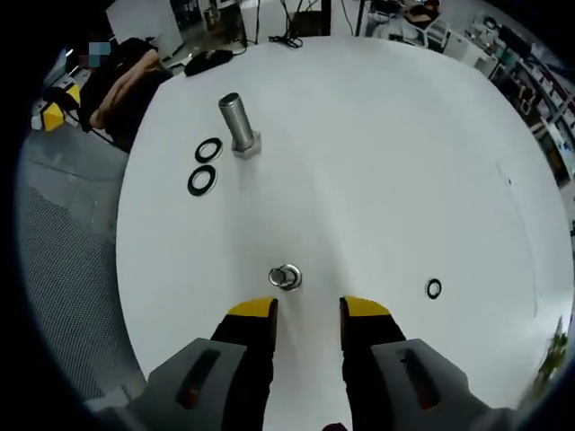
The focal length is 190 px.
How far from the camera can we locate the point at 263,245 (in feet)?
0.501

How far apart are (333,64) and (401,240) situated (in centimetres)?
30.4

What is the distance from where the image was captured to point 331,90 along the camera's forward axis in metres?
0.219

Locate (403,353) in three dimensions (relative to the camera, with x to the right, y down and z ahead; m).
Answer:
(0.036, 0.049, 0.046)

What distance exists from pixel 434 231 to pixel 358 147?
114mm

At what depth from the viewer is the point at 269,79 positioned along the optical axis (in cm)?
23.7

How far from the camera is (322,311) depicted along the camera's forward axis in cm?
13.3

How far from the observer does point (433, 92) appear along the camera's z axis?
23.0 cm

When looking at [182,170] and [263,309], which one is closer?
[263,309]

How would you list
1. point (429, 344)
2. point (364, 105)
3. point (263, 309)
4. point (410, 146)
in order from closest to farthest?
point (263, 309) → point (429, 344) → point (410, 146) → point (364, 105)

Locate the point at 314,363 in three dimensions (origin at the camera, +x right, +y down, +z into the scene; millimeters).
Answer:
(11, 119, 118)

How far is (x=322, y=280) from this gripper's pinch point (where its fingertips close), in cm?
1.6

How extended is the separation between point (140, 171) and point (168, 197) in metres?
0.092

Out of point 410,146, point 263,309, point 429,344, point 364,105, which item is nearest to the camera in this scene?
point 263,309

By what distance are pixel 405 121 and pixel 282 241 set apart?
0.211 metres

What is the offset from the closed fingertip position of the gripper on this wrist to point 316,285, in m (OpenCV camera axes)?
(0.001, -0.001, 0.013)

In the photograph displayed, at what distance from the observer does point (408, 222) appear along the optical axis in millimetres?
154

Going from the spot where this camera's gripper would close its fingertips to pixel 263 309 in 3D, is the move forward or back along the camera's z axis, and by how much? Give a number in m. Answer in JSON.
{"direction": "back", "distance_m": 0.037}

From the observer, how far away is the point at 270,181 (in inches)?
6.77

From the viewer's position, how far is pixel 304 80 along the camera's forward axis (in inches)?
9.08

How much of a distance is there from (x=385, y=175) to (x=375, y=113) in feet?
0.311

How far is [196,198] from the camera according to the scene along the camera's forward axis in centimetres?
17.0

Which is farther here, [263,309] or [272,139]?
[272,139]

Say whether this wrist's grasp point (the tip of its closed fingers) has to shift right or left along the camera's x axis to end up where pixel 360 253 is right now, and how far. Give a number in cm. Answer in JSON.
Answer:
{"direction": "right", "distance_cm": 3.7}

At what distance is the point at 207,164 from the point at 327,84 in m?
0.195

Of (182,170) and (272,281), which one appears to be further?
(182,170)

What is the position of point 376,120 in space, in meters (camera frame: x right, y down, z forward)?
(0.092, -0.114, 0.197)
